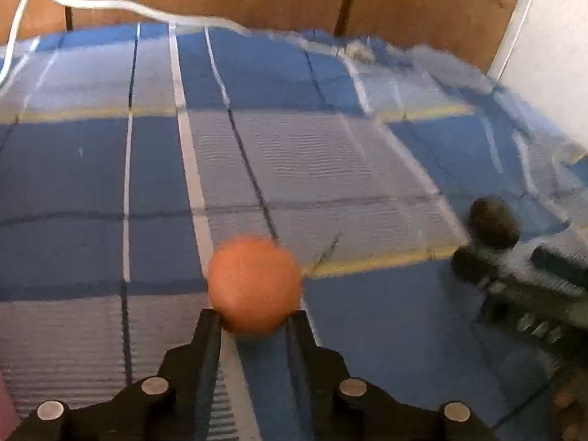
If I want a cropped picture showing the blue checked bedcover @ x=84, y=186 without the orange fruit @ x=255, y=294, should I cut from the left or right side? right
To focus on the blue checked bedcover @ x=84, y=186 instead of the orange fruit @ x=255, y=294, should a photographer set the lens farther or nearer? farther
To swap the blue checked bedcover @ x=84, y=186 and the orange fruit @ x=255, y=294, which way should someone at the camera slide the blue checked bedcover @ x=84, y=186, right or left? right
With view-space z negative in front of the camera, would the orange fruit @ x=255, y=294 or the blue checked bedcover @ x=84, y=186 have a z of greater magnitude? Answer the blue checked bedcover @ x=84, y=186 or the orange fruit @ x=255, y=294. the blue checked bedcover
